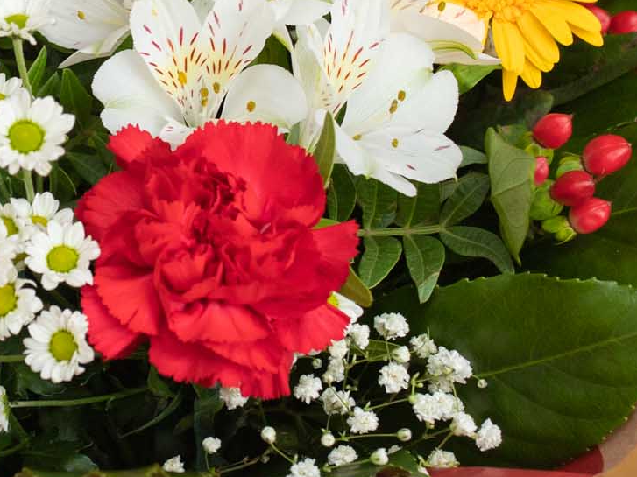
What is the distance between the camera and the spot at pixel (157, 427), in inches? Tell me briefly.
It's about 27.5 in away.
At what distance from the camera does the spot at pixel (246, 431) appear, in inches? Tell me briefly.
27.5 in.
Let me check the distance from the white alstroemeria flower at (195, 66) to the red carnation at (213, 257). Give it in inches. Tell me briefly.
Estimated: 2.5 in.
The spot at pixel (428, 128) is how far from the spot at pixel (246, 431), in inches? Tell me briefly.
Somewhere around 4.2 in.
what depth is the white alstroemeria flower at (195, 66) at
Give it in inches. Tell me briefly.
I'd say 26.1 in.
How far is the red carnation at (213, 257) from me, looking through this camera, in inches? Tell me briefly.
Approximately 24.5 in.
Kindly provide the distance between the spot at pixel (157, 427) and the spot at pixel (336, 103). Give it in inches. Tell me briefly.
About 4.4 in.
